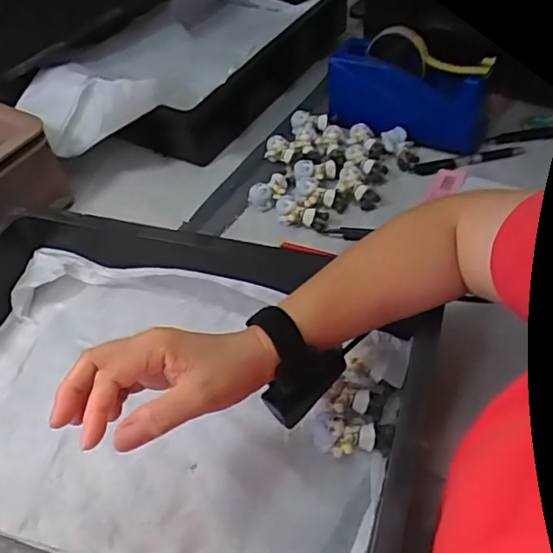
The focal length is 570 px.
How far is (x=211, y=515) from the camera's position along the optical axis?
445 mm

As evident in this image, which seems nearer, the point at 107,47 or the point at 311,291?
the point at 311,291

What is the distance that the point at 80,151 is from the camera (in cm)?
67.3

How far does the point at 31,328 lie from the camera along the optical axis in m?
0.578

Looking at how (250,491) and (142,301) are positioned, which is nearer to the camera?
(250,491)

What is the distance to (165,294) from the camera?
0.579 metres

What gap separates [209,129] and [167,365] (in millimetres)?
376

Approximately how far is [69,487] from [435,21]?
0.553 metres

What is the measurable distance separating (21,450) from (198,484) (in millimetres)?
166

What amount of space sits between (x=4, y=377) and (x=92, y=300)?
0.109 m

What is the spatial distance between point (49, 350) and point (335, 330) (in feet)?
1.010

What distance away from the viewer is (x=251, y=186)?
646mm

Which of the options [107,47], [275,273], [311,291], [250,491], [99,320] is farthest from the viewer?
[107,47]

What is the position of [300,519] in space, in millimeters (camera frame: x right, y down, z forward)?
(18, 185, 436)

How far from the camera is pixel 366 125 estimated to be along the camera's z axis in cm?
64.1

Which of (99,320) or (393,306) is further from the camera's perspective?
(99,320)

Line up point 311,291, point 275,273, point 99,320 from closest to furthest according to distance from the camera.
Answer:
point 311,291
point 275,273
point 99,320

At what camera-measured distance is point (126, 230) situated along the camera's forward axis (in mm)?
549

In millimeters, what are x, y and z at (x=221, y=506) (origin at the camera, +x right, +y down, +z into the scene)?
(-43, 180, 448)

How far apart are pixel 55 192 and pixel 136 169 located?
0.325 feet

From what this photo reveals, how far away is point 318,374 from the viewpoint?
1.445ft

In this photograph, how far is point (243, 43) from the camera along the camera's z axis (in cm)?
79.8

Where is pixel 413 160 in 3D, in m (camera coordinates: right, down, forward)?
(0.150, -0.127, 0.630)
